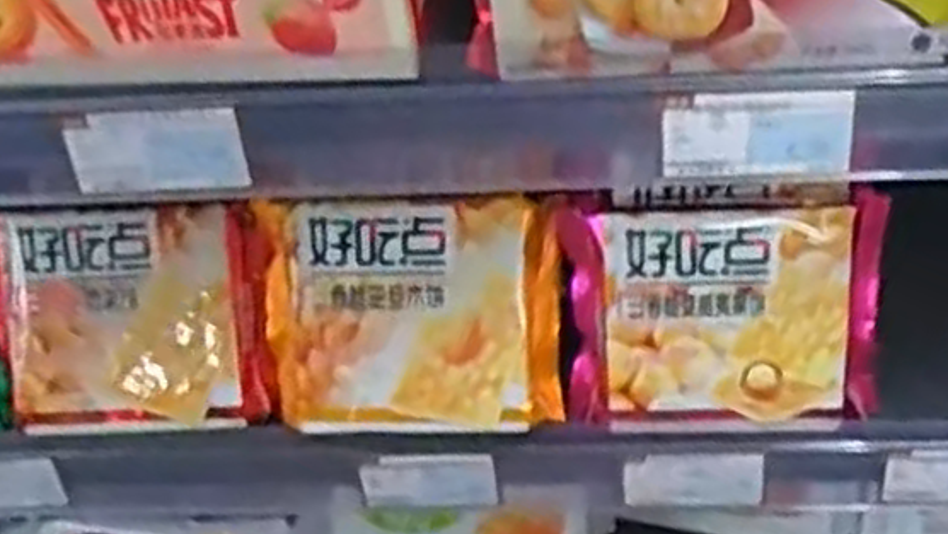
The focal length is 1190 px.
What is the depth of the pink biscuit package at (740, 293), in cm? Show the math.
Opposite edges: (569, 307), (879, 307)
Physical span ≈ 15.6 cm
Apparent span = 879 - 569 = 310 px
Distance = focal length · physical span / apparent span = 1190 · 15.6 / 310 = 59.9 cm
